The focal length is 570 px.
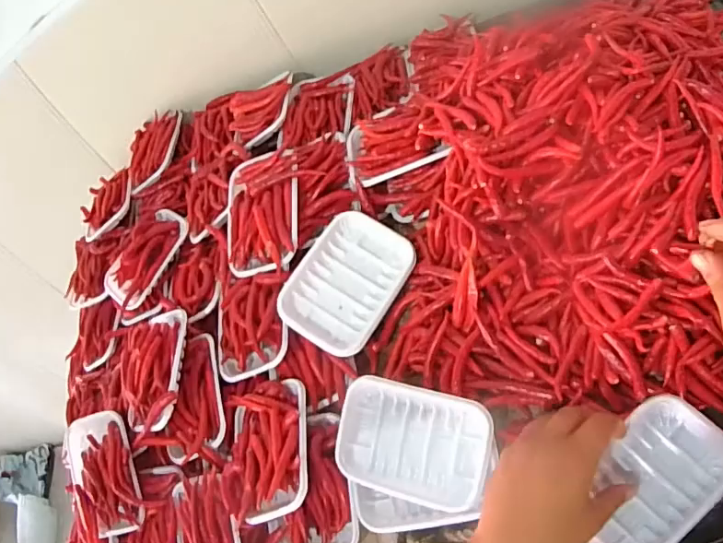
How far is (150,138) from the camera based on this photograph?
0.78m

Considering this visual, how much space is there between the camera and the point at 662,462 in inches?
14.70

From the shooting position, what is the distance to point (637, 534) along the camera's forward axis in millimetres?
355

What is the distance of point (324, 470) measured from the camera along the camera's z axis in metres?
0.49

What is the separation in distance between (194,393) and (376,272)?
23.8 cm

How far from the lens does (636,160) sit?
16.70 inches

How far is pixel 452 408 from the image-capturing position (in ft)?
1.52

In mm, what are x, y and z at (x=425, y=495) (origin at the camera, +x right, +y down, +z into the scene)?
(43, 190, 457)

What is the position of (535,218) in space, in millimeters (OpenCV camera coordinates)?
(156, -47, 490)

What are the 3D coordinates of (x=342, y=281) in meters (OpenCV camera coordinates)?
(-0.019, 0.010, 0.570)

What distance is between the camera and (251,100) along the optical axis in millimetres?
729

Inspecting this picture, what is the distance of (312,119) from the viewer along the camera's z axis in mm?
701

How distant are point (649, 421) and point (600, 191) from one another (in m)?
0.20

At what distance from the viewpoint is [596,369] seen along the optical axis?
41.9cm
